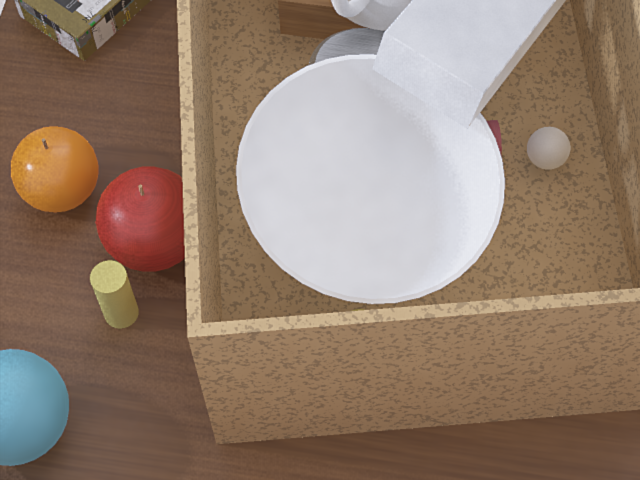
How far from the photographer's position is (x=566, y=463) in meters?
0.825

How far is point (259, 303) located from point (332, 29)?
0.232 meters

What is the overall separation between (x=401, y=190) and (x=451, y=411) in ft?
0.477

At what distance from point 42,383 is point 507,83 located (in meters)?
0.415

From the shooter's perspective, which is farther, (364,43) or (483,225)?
(364,43)

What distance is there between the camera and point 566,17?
99.6cm

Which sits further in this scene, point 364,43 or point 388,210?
point 364,43

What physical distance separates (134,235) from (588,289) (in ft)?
1.027

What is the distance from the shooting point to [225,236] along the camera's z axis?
90.8 centimetres

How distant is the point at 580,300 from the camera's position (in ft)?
2.274

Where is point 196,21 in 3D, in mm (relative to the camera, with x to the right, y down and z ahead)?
(-83, -146, 853)

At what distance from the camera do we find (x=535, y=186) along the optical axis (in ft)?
3.027

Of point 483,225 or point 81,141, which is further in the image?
point 81,141

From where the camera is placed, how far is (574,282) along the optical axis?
2.902ft

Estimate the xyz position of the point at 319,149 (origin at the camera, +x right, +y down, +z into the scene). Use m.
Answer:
(0.000, -0.058, 0.816)

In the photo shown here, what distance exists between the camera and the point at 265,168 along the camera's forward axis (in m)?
0.795

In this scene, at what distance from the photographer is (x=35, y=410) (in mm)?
784
